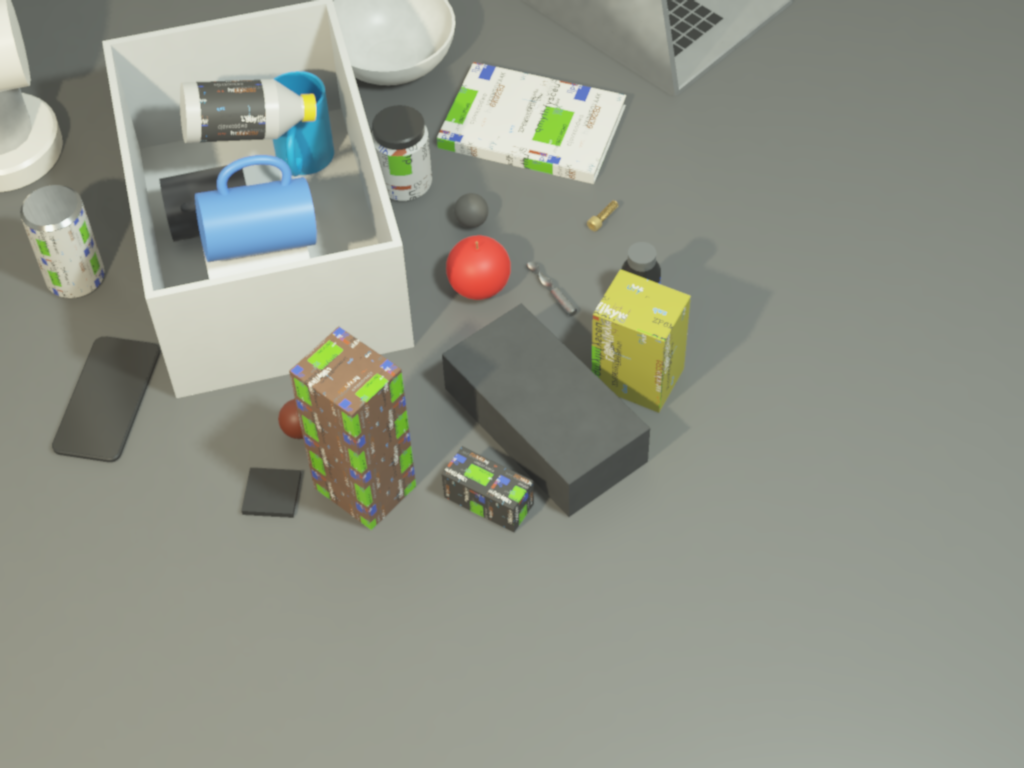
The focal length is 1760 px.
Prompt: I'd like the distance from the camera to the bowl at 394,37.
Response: ~2.20 meters.

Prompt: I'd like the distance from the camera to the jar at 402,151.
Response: ~1.97 meters.

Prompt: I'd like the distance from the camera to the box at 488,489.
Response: ~1.75 meters.

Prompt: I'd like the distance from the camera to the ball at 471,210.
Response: ~1.98 meters.

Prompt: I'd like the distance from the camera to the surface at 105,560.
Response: ~1.77 meters.

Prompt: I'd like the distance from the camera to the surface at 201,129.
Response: ~1.91 meters.

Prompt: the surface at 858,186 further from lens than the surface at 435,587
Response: Yes.

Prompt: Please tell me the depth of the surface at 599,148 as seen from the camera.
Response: ~2.06 meters.

